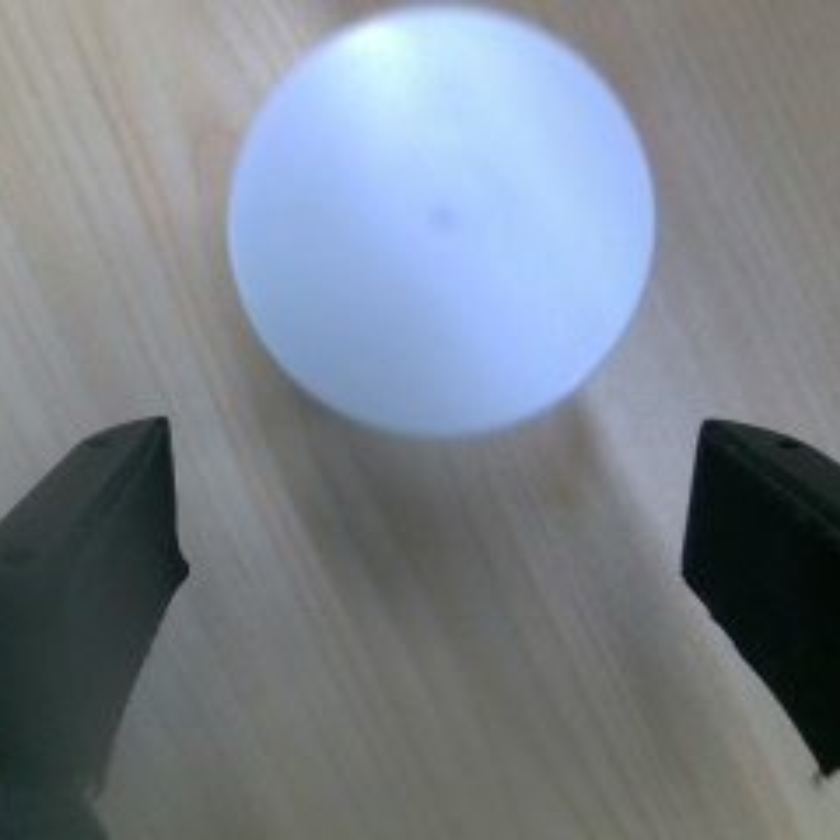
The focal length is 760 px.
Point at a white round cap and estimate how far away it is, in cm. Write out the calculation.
Position in the image: (442, 183)
Endpoints: (229, 222), (652, 222)
Size in pixels = 652 - 229 = 423 px
Actual size ≈ 4.0 cm
Distance = focal length * actual size / size in pixels = 760 * 4.0 / 423 = 7.2 cm
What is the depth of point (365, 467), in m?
0.130
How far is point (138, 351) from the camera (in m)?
0.127
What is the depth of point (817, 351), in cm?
12.7
